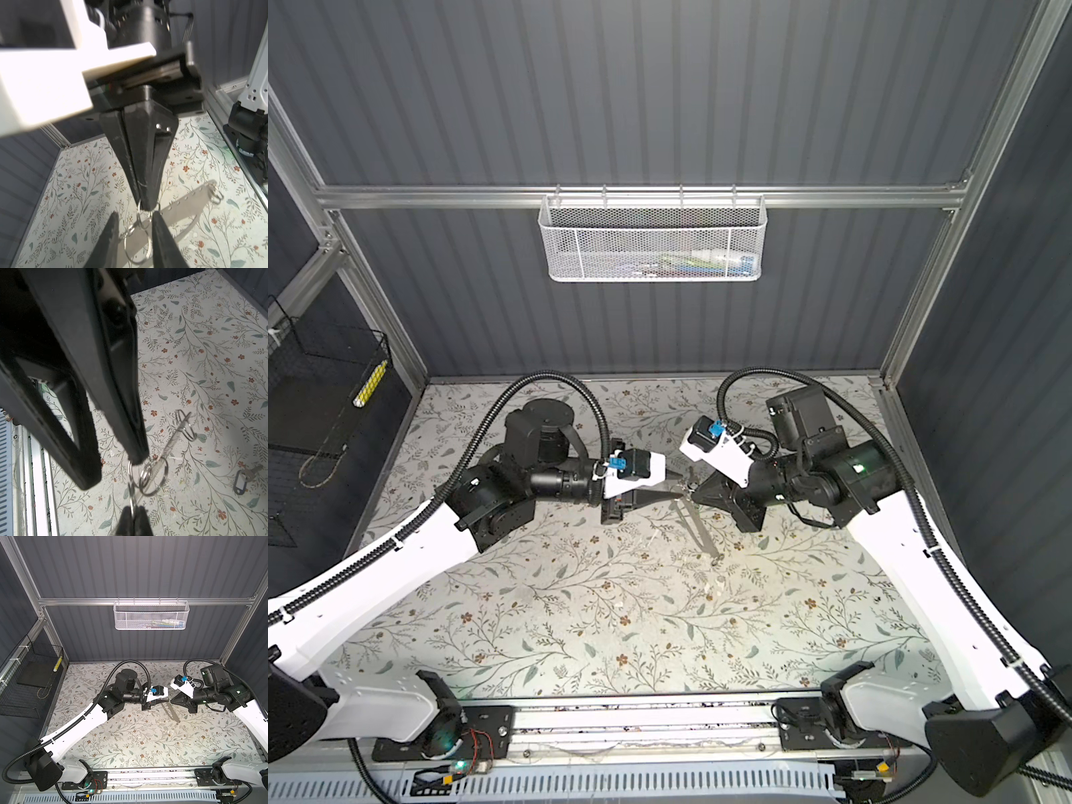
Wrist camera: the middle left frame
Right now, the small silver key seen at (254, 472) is 37.6 centimeters from the gripper tips.
